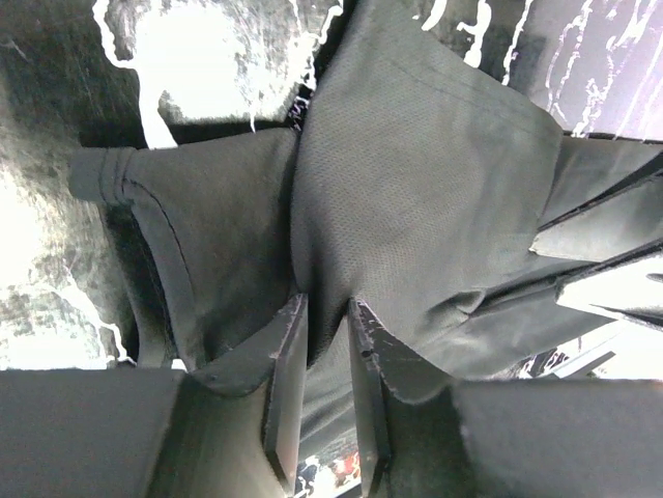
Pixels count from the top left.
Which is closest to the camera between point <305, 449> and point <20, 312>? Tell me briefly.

Point <20, 312> is closer to the camera.

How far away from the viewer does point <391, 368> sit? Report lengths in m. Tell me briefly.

0.082 metres, roughly.

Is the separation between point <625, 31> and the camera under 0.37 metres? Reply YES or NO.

YES

